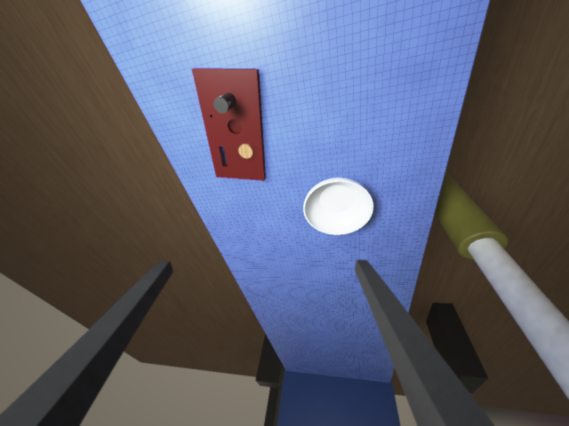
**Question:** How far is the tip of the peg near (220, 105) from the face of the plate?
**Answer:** About 4 centimeters.

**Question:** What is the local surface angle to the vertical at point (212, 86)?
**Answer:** About 90°.

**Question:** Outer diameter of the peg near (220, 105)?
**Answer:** About 2 centimeters.

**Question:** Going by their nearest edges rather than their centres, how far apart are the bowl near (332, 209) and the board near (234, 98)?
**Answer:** About 10 centimeters.

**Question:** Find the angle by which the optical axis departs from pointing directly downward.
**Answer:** About 39°.

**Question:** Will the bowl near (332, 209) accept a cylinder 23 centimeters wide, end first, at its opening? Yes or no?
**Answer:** No.

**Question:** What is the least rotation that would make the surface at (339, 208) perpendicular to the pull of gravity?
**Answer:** About 1°.

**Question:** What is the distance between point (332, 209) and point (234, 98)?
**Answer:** About 30 centimeters.

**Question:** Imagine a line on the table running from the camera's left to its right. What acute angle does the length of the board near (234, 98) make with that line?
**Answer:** About 90°.

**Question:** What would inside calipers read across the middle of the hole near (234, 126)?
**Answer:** About 3 centimeters.

